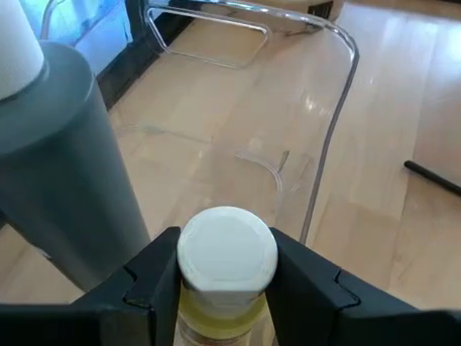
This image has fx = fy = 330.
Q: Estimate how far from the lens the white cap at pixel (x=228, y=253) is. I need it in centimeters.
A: 8.3 cm
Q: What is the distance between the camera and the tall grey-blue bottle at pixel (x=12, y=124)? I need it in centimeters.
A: 7.9 cm
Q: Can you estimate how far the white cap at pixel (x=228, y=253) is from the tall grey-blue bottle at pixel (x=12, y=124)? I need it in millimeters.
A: 62 mm
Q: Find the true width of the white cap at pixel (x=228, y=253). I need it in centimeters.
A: 2.6 cm
